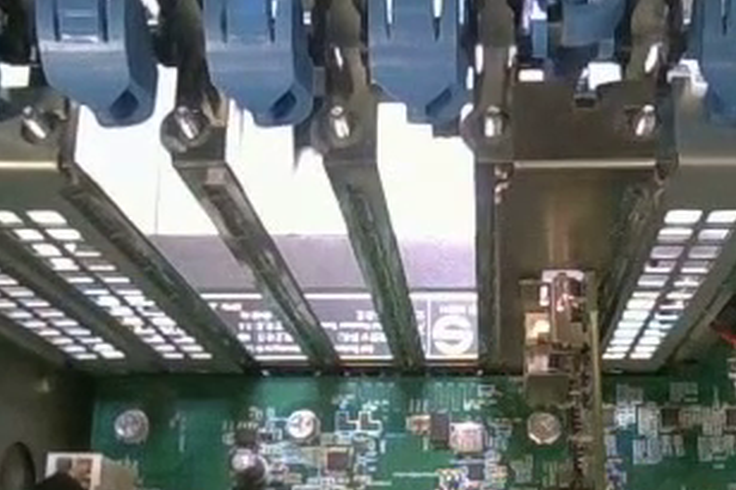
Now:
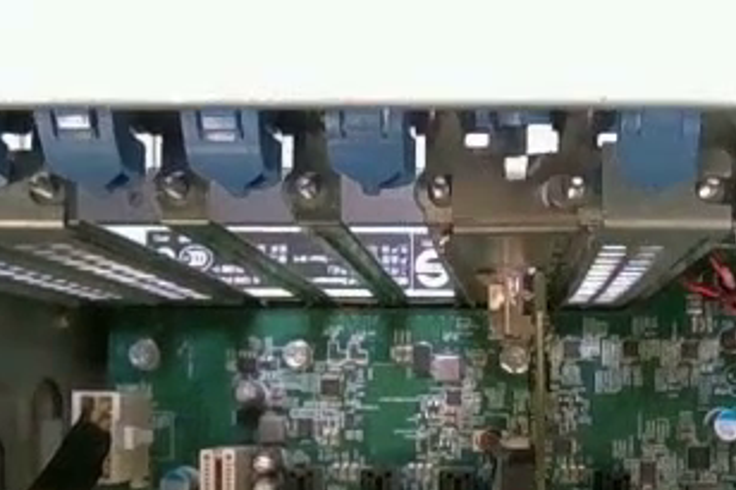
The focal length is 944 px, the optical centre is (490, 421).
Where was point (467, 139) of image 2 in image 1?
[521, 76]
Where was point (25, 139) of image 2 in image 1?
[22, 71]
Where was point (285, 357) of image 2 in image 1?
[288, 428]
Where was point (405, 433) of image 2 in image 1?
out of view
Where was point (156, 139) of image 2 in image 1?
[171, 73]
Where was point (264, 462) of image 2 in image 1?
out of view
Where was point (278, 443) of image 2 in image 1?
out of view
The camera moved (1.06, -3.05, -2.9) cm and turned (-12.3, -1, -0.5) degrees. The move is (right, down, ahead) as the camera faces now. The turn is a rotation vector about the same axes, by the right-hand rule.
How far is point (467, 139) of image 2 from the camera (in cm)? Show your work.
Same point in image 1: (521, 76)
Lens distortion: small
With the camera's turn undone = (521, 76) rotated by (12.3, 1, 0.5) degrees = (546, -178)
Disparity in y = -178 - 139 = -317 px
Pixels from centre = -178 - 421 = -599 px
Depth = (focal length * move down - pixels from centre * move ahead) / disparity = (944 * (-3.05) - (-599) * (-2.9)) / (-317) = (-2879.2 - 1737.1) / (-317) = -4616.3 / (-317) = 14.6 cm
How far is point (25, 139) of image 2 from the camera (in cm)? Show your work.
Same point in image 1: (22, 71)
Lens distortion: small
With the camera's turn undone = (22, 71) rotated by (12.3, 1, 0.5) degrees = (-5, -184)
Disparity in y = -184 - 139 = -323 px
Pixels from centre = -184 - 421 = -605 px
Depth = (focal length * move down - pixels from centre * move ahead) / disparity = (944 * (-3.05) - (-605) * (-2.9)) / (-323) = (-2879.2 - 1754.5) / (-323) = -4633.7 / (-323) = 14.3 cm
